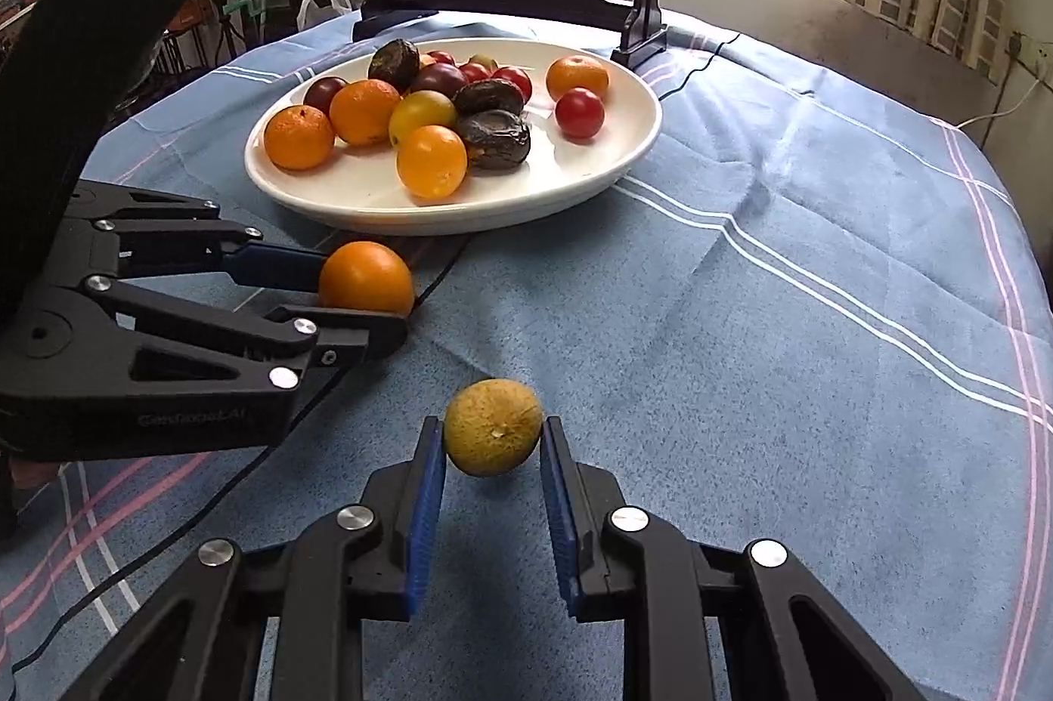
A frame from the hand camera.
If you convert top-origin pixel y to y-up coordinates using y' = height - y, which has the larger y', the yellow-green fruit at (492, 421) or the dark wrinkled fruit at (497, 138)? The dark wrinkled fruit
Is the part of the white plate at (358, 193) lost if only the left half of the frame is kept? No
